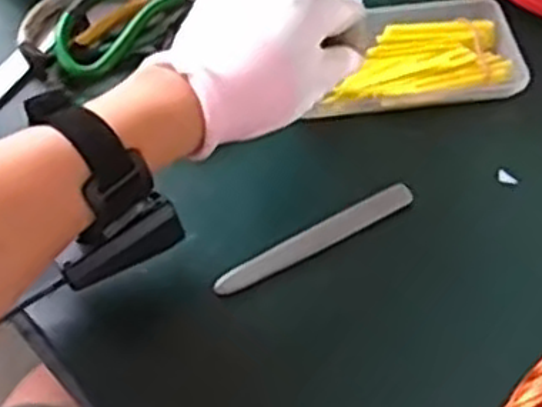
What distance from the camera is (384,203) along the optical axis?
55.1 cm

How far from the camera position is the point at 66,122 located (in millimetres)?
446

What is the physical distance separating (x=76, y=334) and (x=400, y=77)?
26.1 cm

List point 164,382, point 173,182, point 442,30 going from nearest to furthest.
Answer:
point 164,382 → point 173,182 → point 442,30

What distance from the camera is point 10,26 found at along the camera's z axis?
61.5 centimetres

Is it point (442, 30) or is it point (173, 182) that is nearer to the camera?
point (173, 182)

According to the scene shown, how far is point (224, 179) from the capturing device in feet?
1.870

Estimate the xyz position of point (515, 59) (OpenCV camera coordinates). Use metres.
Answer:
(0.158, -0.094, 0.599)

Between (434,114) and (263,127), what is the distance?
156 mm

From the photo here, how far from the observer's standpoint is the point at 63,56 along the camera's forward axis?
1.905 ft

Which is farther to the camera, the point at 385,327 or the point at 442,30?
the point at 442,30

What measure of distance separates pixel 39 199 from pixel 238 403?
15.9cm

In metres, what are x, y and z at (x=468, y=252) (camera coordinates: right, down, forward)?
(0.115, 0.028, 0.540)

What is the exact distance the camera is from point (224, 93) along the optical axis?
0.468m

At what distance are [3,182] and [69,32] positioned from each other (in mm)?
221

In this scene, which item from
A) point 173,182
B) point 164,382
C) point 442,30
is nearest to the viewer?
point 164,382

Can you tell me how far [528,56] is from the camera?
2.048 ft

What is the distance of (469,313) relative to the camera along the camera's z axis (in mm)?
516

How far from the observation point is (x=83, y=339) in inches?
19.92

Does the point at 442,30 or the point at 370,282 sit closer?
the point at 370,282

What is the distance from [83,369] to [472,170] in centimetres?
26.5

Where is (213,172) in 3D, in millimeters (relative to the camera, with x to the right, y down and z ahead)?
(-36, -20, 567)

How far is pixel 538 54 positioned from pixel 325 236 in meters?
0.213
